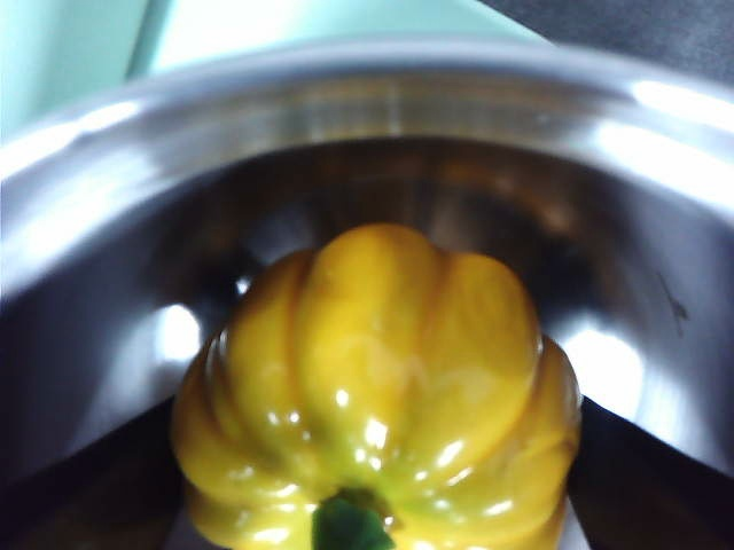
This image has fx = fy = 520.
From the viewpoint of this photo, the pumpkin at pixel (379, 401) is 8 centimetres away.
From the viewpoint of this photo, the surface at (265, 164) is 12 centimetres away.
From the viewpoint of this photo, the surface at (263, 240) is 14 centimetres away.
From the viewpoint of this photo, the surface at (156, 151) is 10 centimetres away.
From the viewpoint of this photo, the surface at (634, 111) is 11 centimetres away.
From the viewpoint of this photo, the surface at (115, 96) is 10 centimetres away.
